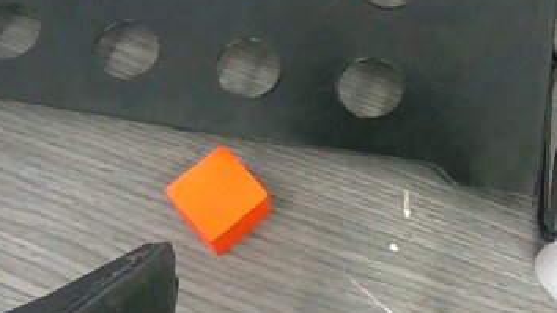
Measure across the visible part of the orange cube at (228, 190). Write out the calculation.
True size ≈ 2.5 cm
Endpoints: (190, 224), (250, 173)
Apparent size = √((250 - 190)² + (224 - 173)²) = 79 px
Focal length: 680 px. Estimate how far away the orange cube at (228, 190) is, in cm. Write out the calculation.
Distance = focal length × true size / apparent size = 680 × 2.5 / 79 = 21.5 cm
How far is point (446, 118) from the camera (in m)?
0.260
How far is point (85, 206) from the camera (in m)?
0.240
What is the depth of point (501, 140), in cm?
26.0
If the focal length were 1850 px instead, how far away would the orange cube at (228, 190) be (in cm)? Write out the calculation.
Distance = focal length × true size / apparent size = 1850 × 2.5 / 79 = 58.5 cm
